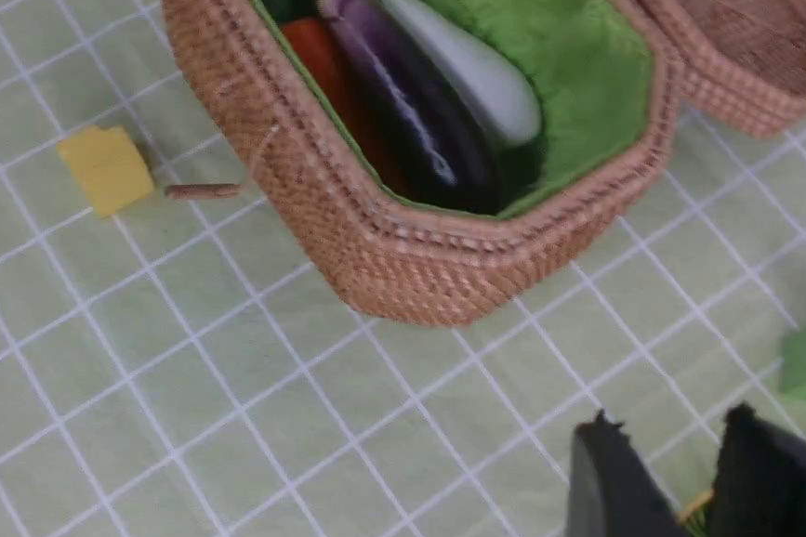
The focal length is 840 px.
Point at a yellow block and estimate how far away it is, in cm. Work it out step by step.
Pixel: (102, 157)
Opposite edges: (84, 129), (130, 202)
Size in pixels = sqrt((130 - 84)**2 + (202 - 129)**2) = 86 px
Real size ~ 4.5 cm
Distance from the camera = focal length * real size / size in pixels = 840 * 4.5 / 86 = 44.0 cm
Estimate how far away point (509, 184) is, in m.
0.428
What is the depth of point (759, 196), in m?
0.498
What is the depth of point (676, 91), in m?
0.367
